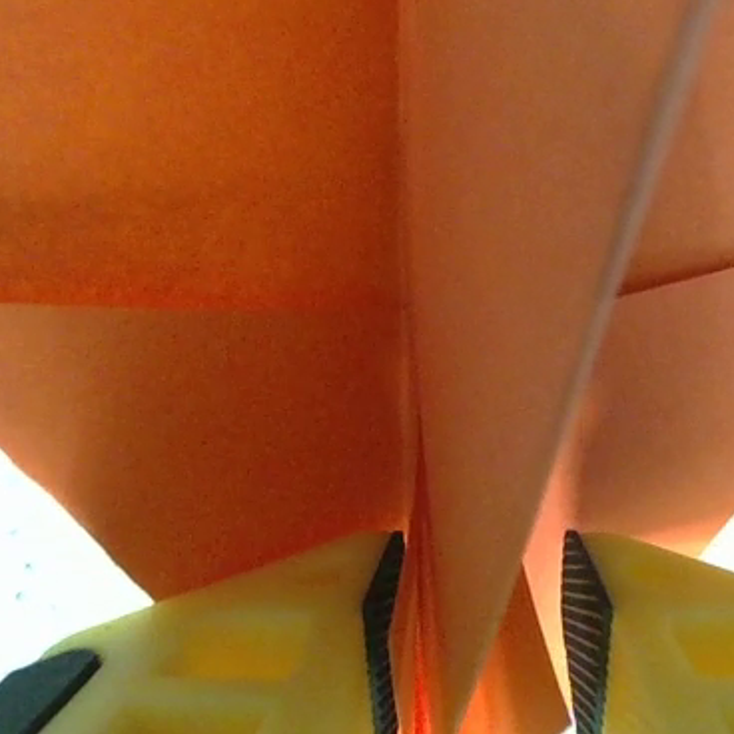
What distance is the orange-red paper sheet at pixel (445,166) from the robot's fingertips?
5.1 cm
